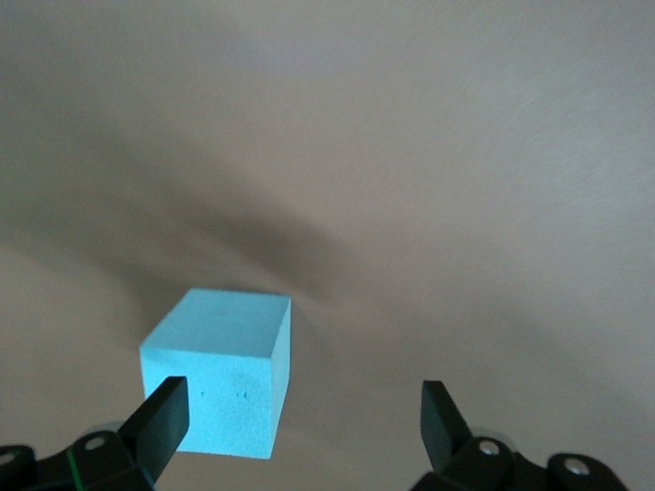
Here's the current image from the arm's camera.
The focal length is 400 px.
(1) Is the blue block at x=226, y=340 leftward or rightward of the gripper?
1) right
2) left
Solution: 2
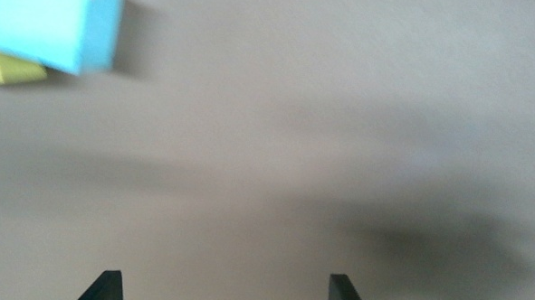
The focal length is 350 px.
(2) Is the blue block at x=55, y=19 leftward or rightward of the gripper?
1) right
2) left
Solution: 2
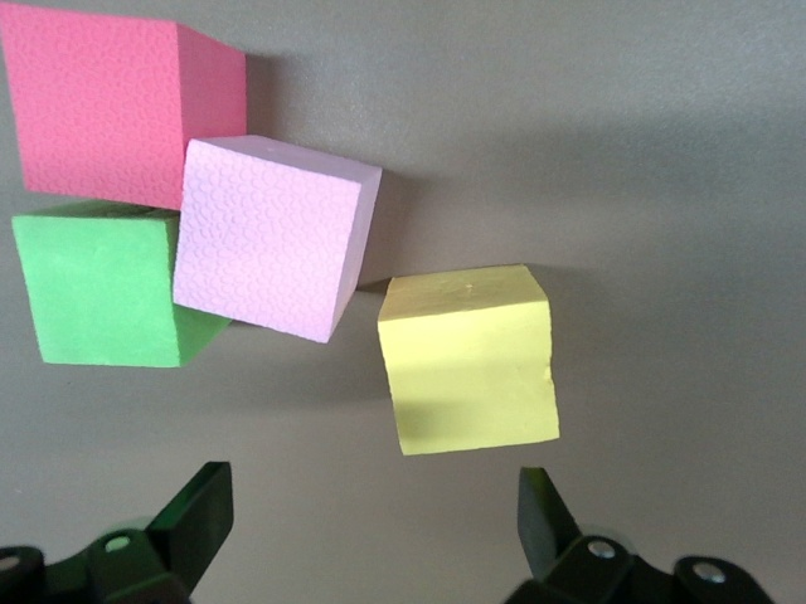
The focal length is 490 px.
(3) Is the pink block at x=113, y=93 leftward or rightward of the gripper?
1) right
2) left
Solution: 2
